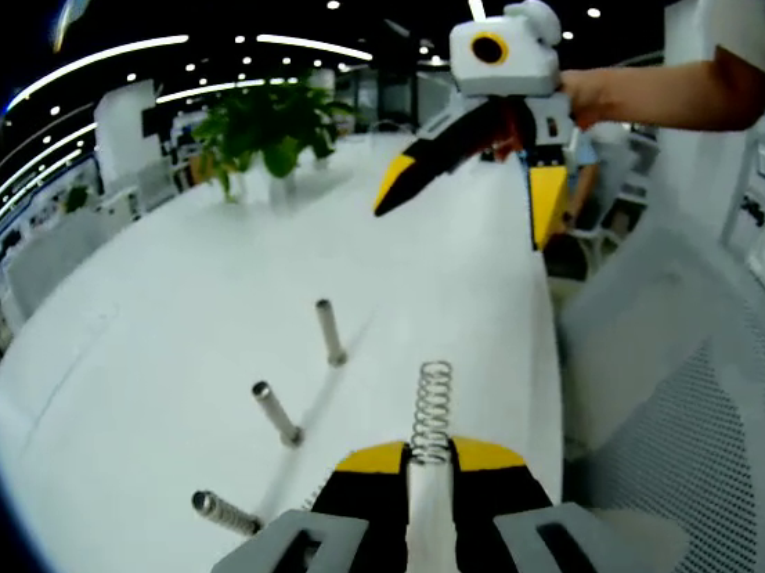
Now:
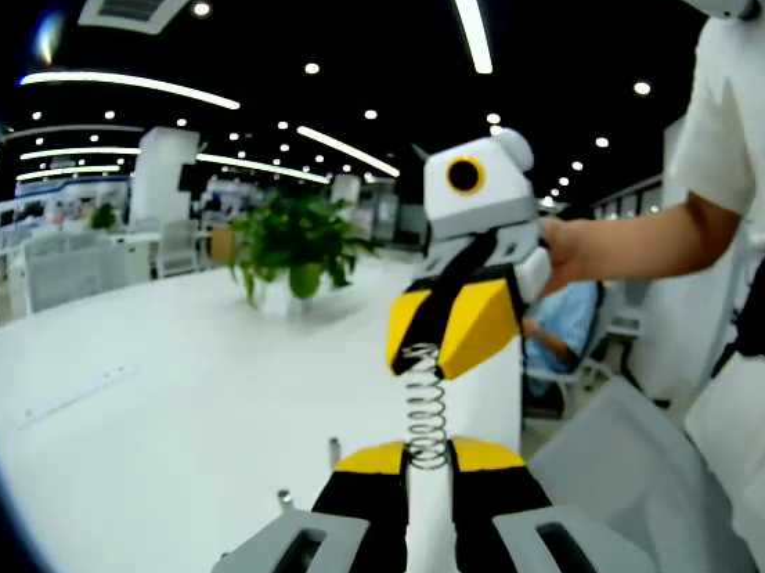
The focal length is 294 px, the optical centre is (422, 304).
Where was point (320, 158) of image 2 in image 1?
[287, 60]
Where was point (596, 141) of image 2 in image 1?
[588, 11]
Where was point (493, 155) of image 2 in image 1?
moved
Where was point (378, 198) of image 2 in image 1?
[356, 86]
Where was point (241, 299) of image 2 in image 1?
[221, 200]
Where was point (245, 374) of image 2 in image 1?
[228, 266]
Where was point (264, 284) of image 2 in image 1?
[240, 175]
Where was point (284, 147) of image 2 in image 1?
[246, 60]
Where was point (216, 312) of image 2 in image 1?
[196, 221]
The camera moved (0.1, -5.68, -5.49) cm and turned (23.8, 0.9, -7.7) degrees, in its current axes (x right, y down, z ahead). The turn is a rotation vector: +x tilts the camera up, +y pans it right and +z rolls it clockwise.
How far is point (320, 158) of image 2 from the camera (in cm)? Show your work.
Same point in image 1: (287, 60)
Lens distortion: too large to triangulate
Depth by eye ≈ 536.4 cm
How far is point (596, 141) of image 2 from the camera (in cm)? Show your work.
Same point in image 1: (588, 11)
Lens distortion: too large to triangulate
Depth by eye ≈ 336.8 cm
